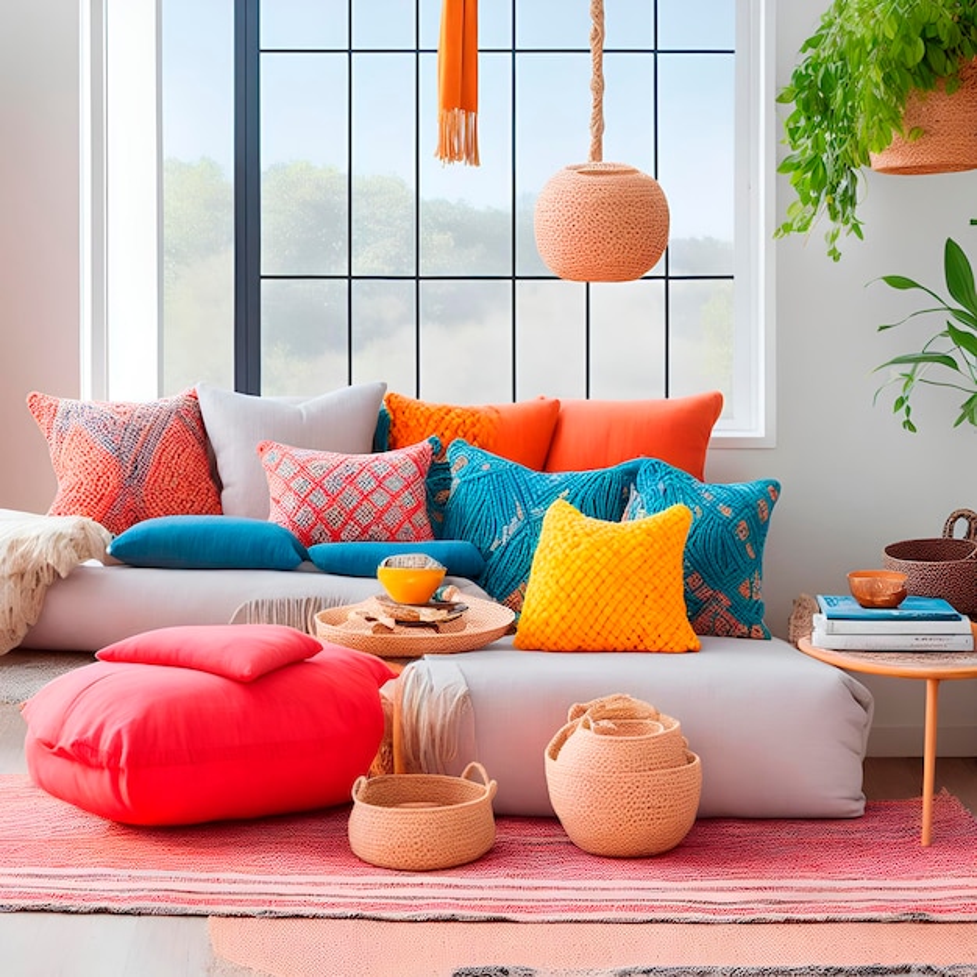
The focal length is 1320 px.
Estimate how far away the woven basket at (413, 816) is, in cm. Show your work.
Edge pixels: (347, 832), (494, 813)
Actual size ≈ 27.6 cm
Apparent size = √((494 − 347)² + (832 − 813)²) = 148 px
Distance = focal length × actual size / apparent size = 1320 × 27.6 / 148 = 246.2 cm
